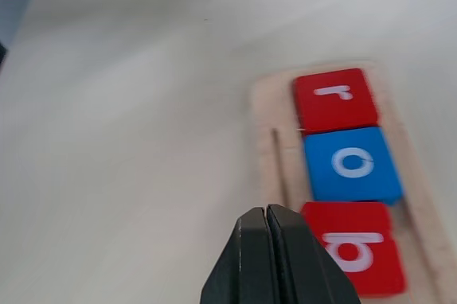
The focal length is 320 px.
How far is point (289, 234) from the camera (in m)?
0.07
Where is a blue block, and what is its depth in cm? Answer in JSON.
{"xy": [351, 166], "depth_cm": 12.3}
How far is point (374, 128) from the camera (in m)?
0.13
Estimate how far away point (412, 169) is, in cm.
13.1
